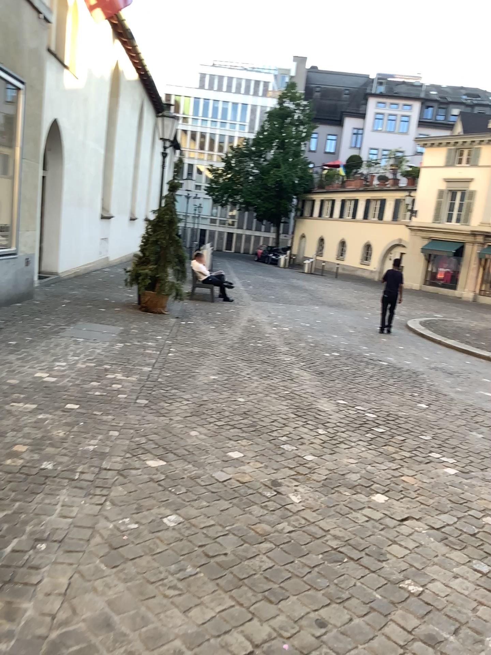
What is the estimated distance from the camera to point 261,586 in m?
2.30

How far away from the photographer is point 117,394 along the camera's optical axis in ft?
16.2

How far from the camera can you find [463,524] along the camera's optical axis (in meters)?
3.07

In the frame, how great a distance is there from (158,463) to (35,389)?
183cm

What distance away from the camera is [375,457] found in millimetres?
4027

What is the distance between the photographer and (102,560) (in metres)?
2.35

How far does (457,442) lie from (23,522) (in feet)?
11.5

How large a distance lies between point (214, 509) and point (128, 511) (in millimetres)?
466

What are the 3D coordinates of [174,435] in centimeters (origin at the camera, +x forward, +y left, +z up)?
(407, 53, -86)

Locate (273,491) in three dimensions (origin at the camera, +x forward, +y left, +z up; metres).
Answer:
(3.27, -0.17, -1.03)

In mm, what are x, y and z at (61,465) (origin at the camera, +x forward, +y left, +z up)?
(3285, 1106, -877)

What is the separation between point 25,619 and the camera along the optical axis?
195 cm

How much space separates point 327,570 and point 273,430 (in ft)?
6.48

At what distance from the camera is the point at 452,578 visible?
8.27ft

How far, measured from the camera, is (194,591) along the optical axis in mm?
2203

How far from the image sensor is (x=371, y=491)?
3.42 meters
